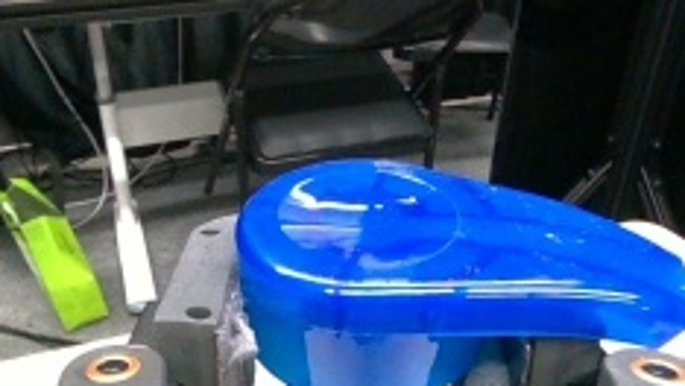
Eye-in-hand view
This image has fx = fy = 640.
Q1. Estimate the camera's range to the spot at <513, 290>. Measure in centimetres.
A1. 7.5 centimetres.

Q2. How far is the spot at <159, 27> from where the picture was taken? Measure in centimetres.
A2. 169.4 centimetres.

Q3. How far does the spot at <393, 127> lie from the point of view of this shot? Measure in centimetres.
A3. 129.7 centimetres.

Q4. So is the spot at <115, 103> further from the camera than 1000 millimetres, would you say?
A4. Yes.

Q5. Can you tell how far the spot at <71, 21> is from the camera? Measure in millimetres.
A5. 903 millimetres.

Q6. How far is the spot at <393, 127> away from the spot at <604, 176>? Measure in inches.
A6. 18.2 inches.

